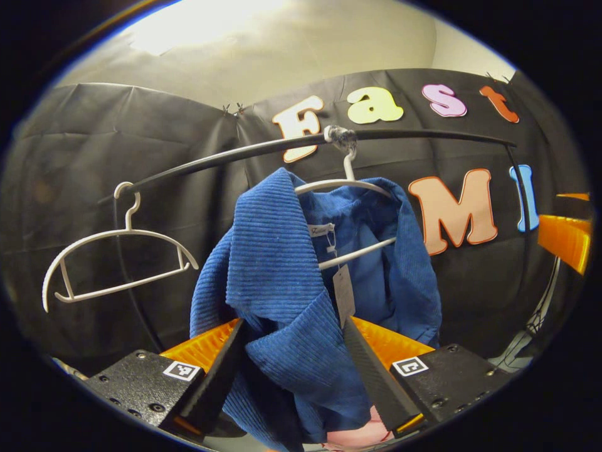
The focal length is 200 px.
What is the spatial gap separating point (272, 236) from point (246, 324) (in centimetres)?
7.9

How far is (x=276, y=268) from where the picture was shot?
13.4 cm

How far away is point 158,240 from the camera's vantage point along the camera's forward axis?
0.55 metres

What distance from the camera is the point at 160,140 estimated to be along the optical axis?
0.60 metres

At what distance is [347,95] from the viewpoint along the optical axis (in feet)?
2.51

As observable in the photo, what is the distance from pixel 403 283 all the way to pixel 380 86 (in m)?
0.98

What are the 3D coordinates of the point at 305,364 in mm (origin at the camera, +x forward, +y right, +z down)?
(105, 5, 106)

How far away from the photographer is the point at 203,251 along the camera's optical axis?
717mm

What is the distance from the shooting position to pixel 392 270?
27.1 centimetres

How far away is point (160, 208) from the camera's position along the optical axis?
580 mm

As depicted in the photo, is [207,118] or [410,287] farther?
[207,118]

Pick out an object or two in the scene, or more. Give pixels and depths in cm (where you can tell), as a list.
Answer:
- empty white hanger (116,263)
- black rail (241,155): 25.0 cm
- blue corduroy shirt (279,276): 13.2 cm

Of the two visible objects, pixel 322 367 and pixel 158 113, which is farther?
pixel 158 113

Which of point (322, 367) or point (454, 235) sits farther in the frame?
point (454, 235)

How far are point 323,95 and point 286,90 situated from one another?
31.5 centimetres

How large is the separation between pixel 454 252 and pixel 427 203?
24.8 cm

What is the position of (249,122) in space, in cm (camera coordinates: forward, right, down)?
(108.5, -31.9, -74.4)

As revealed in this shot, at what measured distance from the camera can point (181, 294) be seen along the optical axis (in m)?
0.57
